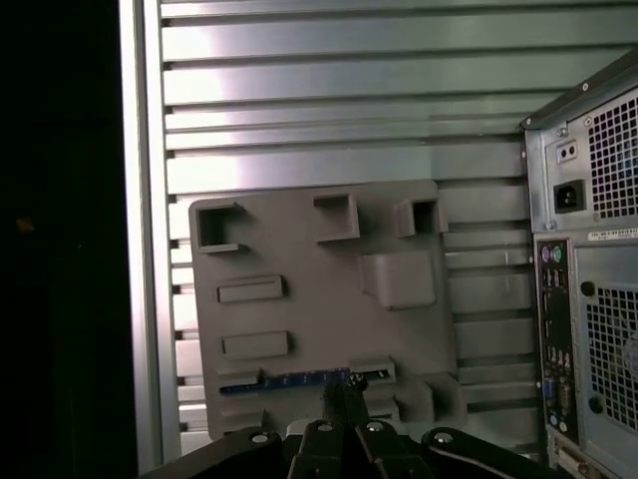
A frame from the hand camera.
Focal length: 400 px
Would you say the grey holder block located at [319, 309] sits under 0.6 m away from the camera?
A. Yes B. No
A.

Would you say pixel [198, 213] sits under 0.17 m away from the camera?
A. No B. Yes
A.

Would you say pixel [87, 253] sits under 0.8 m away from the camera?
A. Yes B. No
B.

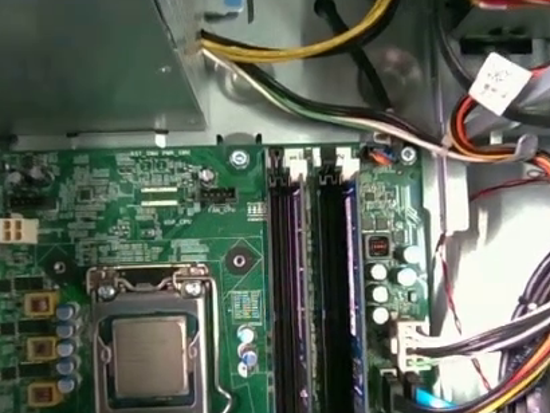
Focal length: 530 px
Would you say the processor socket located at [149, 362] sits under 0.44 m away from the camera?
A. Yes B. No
A.

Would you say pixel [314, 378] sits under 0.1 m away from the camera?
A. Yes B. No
B.

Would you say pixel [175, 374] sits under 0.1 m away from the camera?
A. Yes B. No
B.

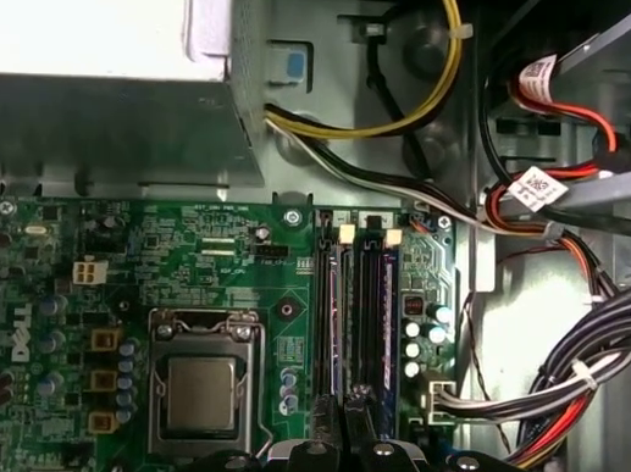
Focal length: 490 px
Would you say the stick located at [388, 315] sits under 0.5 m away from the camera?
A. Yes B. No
A.

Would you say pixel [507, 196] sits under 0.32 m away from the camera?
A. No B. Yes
B.

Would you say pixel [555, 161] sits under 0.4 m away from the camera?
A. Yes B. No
A.

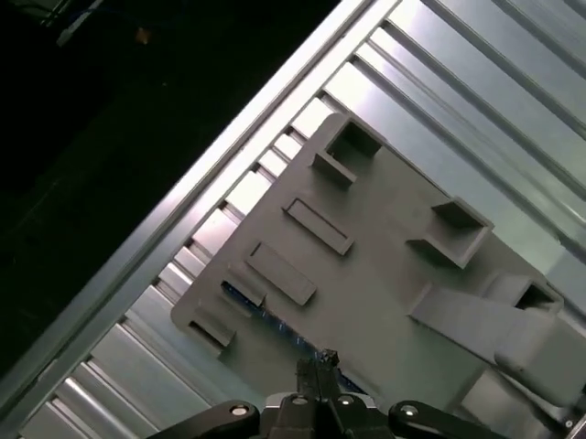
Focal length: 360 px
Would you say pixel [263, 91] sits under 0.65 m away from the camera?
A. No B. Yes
B.

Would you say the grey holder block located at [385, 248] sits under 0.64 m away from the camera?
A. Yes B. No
A.

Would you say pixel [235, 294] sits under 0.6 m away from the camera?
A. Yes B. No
A.

